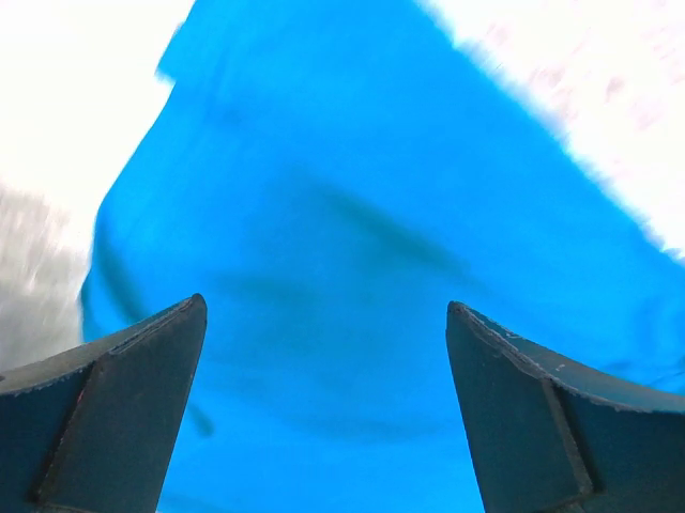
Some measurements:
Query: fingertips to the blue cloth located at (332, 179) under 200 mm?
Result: yep
